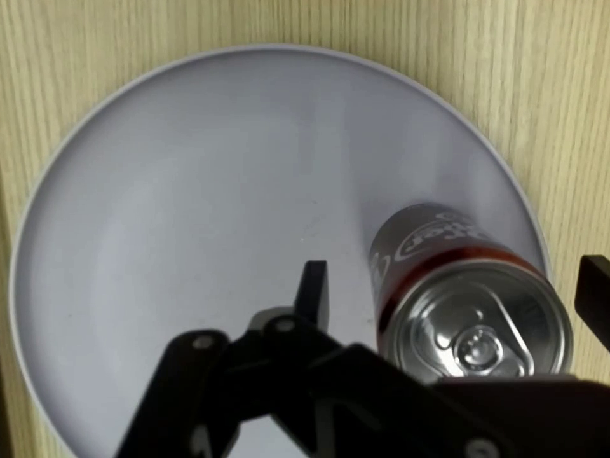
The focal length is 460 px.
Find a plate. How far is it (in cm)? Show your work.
Pixel: (232, 173)
Edge pixels: (11, 313), (469, 122)
Size in pixels = √((469 − 11)² + (313 − 122)²) = 496 px
True size ≈ 24.1 cm
Depth = focal length × true size ÷ size in pixels = 460 × 24.1 ÷ 496 = 22.4 cm
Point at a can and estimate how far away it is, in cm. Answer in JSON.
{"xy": [470, 309], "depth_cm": 13.1}
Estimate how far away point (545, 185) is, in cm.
23.0
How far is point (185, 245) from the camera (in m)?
0.234
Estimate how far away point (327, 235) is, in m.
0.233
